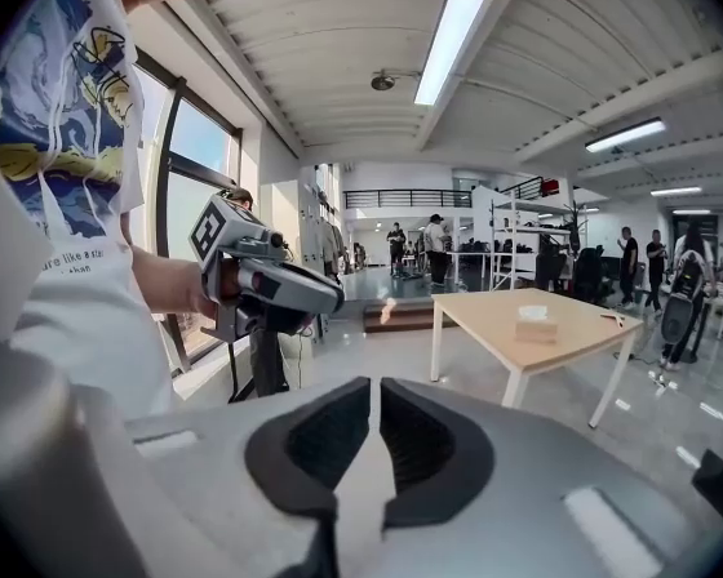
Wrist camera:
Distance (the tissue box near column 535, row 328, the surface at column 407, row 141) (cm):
316.1
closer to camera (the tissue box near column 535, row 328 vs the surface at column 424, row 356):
tissue box near column 535, row 328
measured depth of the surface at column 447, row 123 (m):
1.991
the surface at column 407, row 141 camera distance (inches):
99.5
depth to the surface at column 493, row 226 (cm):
286.4
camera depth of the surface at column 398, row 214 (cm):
509.4
